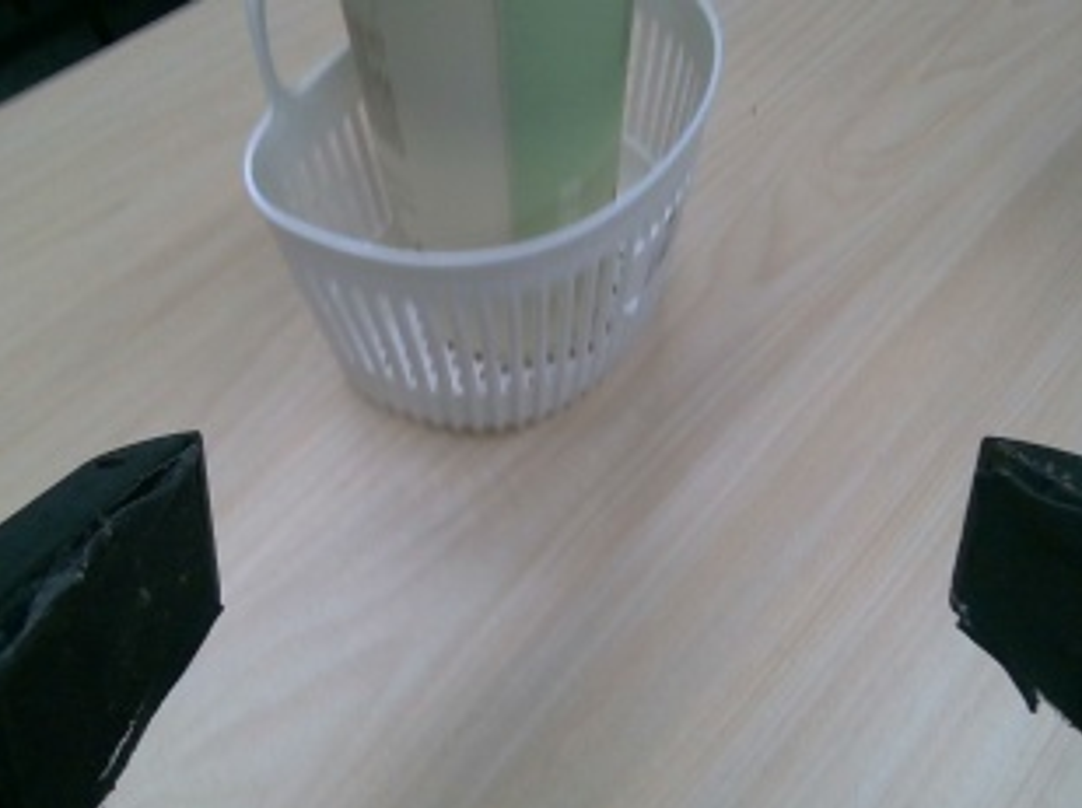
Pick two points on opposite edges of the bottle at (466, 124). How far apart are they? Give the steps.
True span: about 7.4 cm
Endpoints: (372, 124), (621, 124)
Apparent span = 621 - 372 = 249 px
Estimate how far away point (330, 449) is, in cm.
27.9
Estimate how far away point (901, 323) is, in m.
0.30
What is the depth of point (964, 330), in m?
0.29
